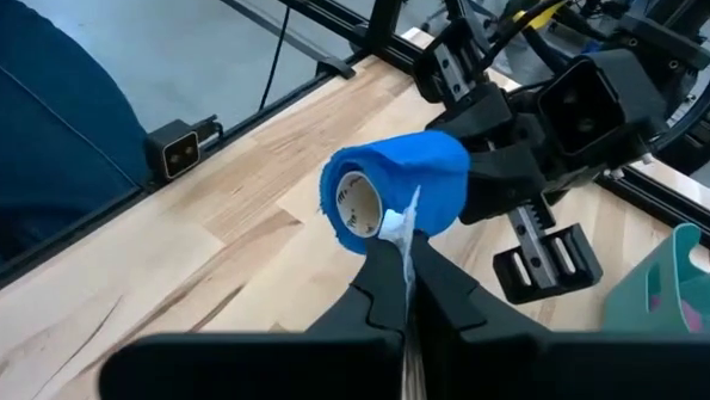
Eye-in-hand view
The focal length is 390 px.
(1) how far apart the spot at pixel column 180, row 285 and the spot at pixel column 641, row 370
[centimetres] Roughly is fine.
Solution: 37 cm
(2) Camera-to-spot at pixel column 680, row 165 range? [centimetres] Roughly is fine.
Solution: 210 cm
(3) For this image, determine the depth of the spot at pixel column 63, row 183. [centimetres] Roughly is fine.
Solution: 40 cm
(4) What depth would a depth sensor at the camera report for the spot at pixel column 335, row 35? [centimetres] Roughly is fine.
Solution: 73 cm
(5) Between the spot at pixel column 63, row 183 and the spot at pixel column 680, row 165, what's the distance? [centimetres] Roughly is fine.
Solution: 273 cm
